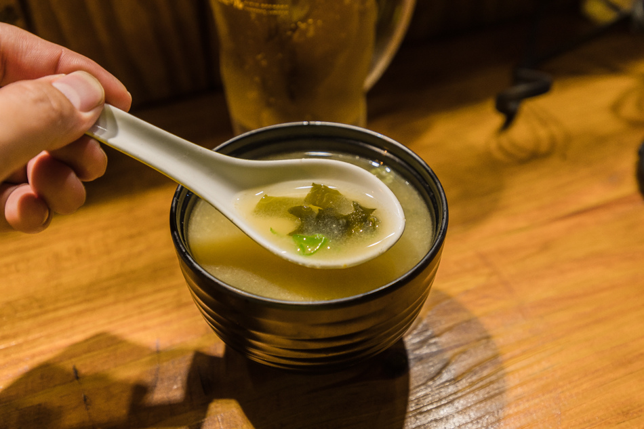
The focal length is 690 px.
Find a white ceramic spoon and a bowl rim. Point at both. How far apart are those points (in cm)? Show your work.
White ceramic spoon: pixel (247, 177), depth ≈ 30.8 cm
Bowl rim: pixel (328, 302), depth ≈ 23.9 cm
Offset across the image ≈ 5.9 cm
Depth offset = 30.8 - 23.9 = 6.9 cm
Total distance = sqrt(offset across the image^2 + depth offset^2) = sqrt(5.9^2 + 6.9^2) = 9.1 cm
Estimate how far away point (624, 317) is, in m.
0.337
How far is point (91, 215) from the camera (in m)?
0.396
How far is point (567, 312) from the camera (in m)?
0.341
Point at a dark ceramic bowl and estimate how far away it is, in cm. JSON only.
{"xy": [316, 319], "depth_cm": 24.2}
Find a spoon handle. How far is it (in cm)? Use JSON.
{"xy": [162, 150], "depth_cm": 28.7}
